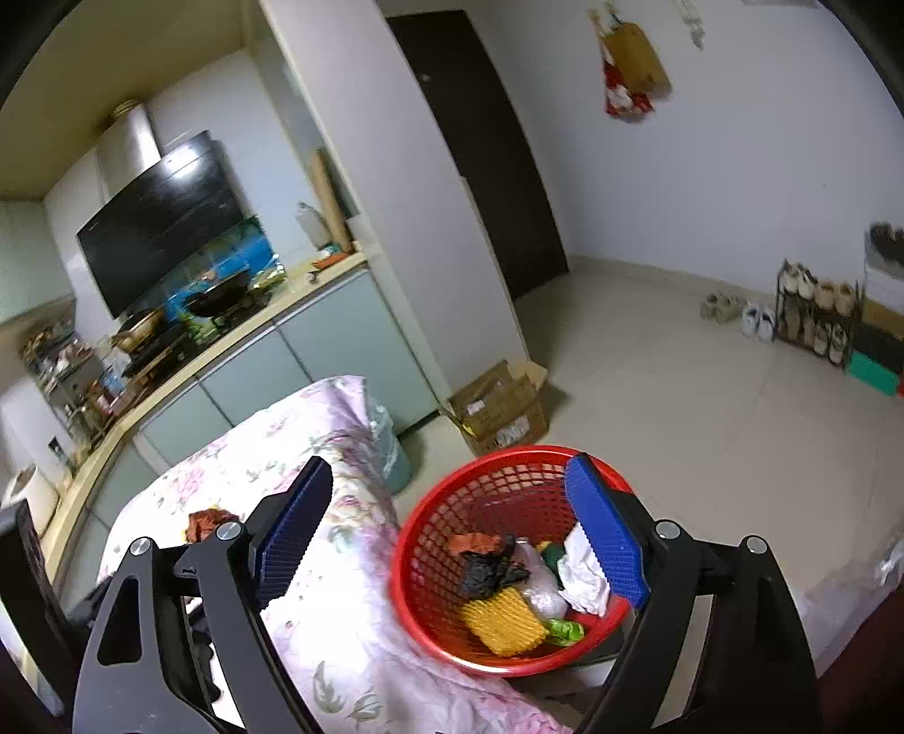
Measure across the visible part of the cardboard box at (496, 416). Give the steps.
Actual span: about 31.6 cm
Endpoints: (465, 439), (543, 383)
Span in the image = sqrt((543 - 465)^2 + (439 - 383)^2) = 96 px
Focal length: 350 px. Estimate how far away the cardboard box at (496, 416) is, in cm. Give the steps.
Distance from the camera = focal length * actual span / span in the image = 350 * 31.6 / 96 = 115.2 cm
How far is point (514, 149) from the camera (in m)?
1.837
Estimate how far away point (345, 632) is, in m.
0.196
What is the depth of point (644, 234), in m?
1.622
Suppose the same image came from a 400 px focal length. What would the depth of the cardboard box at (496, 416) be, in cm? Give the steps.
Distance from the camera = focal length * actual span / span in the image = 400 * 31.6 / 96 = 131.7 cm
